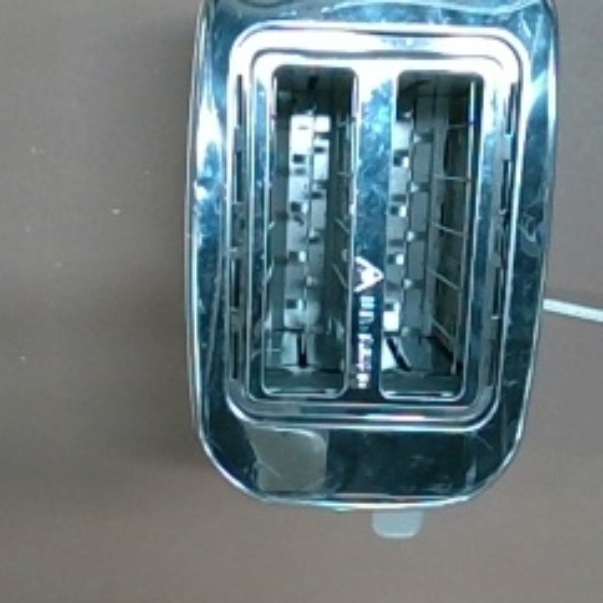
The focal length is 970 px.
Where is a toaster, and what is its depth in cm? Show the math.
Pixel: (372, 242)
Edge pixels: (185, 211), (546, 224)
Apparent size = √((546 − 185)² + (224 − 211)²) = 361 px
Physical size ≈ 15.4 cm
Depth = focal length × physical size ÷ apparent size = 970 × 15.4 ÷ 361 = 41.4 cm
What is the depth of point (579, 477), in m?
0.620
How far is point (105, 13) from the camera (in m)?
0.558
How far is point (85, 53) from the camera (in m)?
0.563
